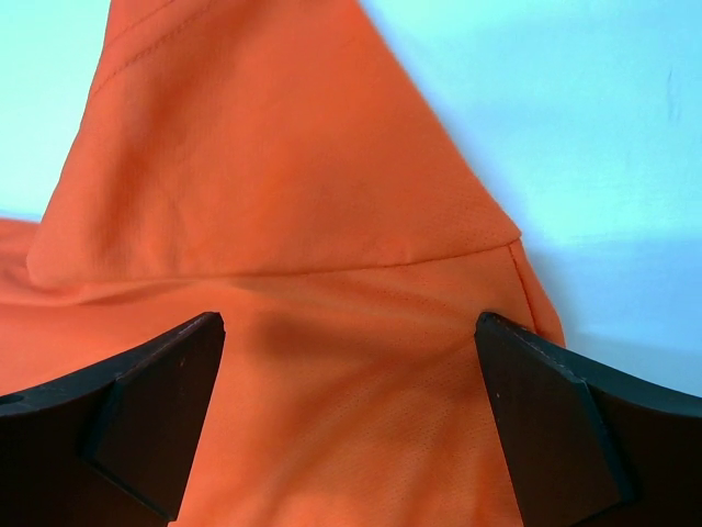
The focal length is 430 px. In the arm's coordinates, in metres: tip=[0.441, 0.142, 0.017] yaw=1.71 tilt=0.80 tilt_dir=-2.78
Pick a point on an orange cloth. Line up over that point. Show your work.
Orange cloth: at (261, 175)
Spot straight below the gripper: (349, 320)
Error right in the picture ~ -0.033 m
Error up in the picture ~ 0.051 m
Picture right, in the arm's axes = (cos(yaw), sin(yaw)) = (cos(1.71), sin(1.71)) = (-0.139, 0.990)
Picture up, in the arm's axes = (-sin(yaw), cos(yaw)) = (-0.990, -0.139)
Move = error right * picture right + error up * picture up = -0.033 * (-0.139, 0.990) + 0.051 * (-0.990, -0.139) = (-0.046, -0.040) m
New position = tip + move = (0.441, 0.142) + (-0.046, -0.040) = (0.395, 0.102) m
Distance to move = sqrt((-0.046)**2 + (-0.040)**2) = 0.061 m
Already lined up (within 0.02 m)? 0.061 >= 0.02, so no
